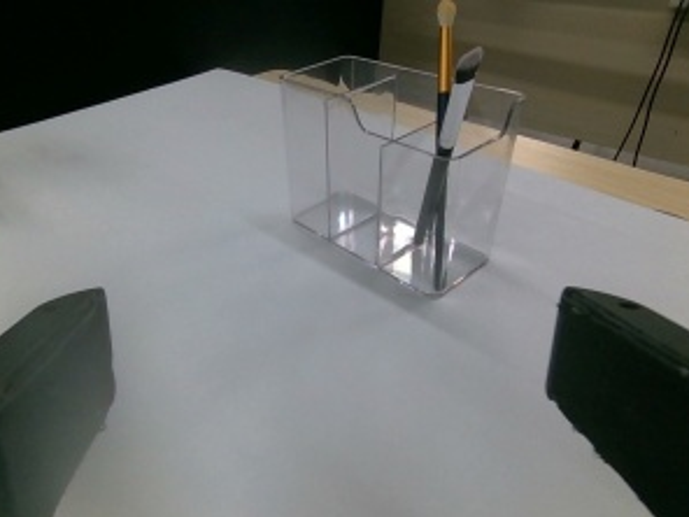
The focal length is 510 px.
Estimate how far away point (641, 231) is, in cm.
32.1
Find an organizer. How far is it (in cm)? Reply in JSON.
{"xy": [364, 159], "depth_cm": 27.4}
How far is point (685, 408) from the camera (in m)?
0.067
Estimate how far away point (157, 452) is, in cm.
22.0
